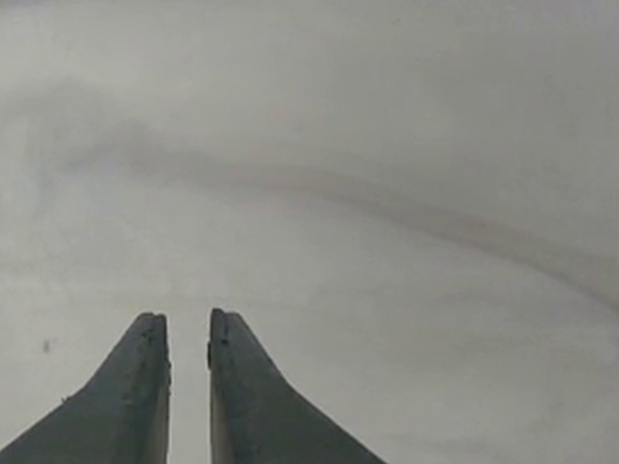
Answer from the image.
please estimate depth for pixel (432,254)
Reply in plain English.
Looking through the camera, pixel (432,254) is about 27.4 centimetres away.

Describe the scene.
A pale, greyish-white surface fills the view, with a soft darker band curving across it from the upper left to the right edge. Two dark gripper fingers reach in from the bottom left, and there is a small dark speck near the left edge. It isn't clear what the surface is.

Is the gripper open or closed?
It is slightly open, with a narrow gap between the fingertips.

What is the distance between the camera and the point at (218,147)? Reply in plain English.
The point at (218,147) is at a depth of 29.7 centimetres.

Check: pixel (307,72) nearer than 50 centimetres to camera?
Yes.

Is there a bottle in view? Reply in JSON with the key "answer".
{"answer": "no"}

